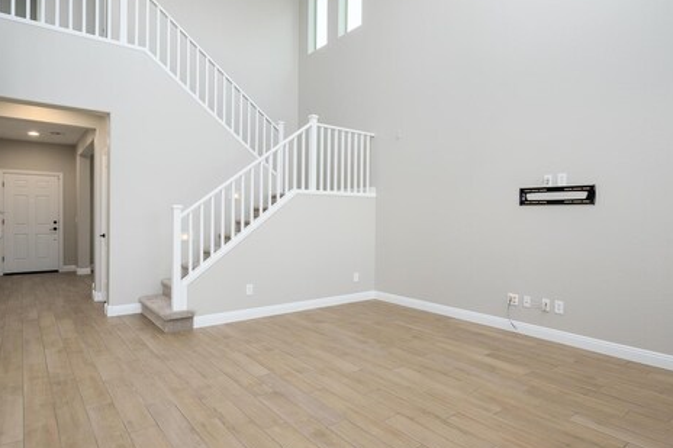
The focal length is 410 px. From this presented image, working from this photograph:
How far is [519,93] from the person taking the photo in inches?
170

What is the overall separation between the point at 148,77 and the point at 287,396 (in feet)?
14.0

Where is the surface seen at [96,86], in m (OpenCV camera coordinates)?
(-2.78, -1.60, 4.76)

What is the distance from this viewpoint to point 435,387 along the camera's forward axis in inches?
117

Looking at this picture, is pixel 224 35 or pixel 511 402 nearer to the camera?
pixel 511 402

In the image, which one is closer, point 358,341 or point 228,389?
point 228,389

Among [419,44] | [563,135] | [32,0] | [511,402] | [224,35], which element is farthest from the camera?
[32,0]

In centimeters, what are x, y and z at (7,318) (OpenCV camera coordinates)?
(-382, 109, 483)

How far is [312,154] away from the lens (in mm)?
5316

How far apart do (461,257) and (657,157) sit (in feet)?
6.99

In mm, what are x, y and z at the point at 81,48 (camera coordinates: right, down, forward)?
(-2908, -2010, 4686)

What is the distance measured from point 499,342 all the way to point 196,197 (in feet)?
13.4

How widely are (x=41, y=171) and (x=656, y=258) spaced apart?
33.8ft

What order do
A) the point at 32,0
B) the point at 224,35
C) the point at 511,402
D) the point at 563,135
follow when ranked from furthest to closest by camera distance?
the point at 32,0
the point at 224,35
the point at 563,135
the point at 511,402

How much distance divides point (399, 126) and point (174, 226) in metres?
3.24

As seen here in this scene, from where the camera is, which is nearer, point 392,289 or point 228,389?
point 228,389

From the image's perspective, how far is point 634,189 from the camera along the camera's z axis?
3.51 metres

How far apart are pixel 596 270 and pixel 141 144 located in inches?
204

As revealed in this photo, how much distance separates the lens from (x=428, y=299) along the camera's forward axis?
529 centimetres

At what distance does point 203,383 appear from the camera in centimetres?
303

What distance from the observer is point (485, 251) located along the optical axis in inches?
183

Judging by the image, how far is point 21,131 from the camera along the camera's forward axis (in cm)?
715

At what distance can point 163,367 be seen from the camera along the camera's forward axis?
10.9 ft
